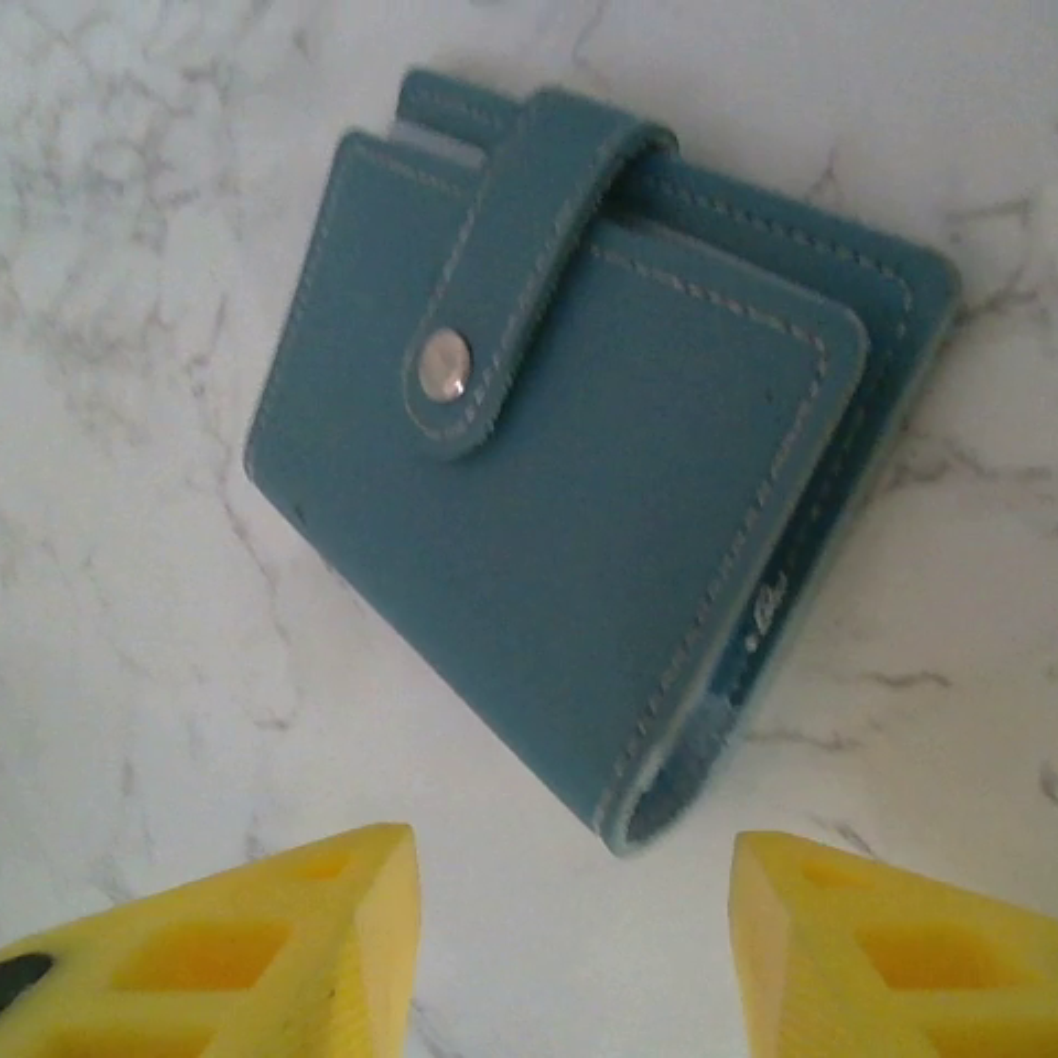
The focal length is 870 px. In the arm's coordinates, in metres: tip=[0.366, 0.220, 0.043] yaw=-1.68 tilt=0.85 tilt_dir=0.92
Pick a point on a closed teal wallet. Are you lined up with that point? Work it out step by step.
Closed teal wallet: at (571, 510)
Going straight down, the gripper lands at: (679, 827)
Offset right in the image ≈ -0.012 m
Offset up in the image ≈ 0.039 m
Image right, in the arm's axes = (cos(yaw), sin(yaw)) = (cos(-1.68), sin(-1.68)) = (-0.109, -0.994)
Image up, in the arm's axes = (-sin(yaw), cos(yaw)) = (0.994, -0.109)
Move = offset right × image right + offset up × image up = -0.012 × (-0.109, -0.994) + 0.039 × (0.994, -0.109) = (0.040, 0.008) m
New position = tip + move = (0.366, 0.220) + (0.040, 0.008) = (0.406, 0.228) m
Distance to move = √(0.040² + 0.008²) = 0.041 m
Lined up (within 0.02 m)? 0.041 ≥ 0.02, so no
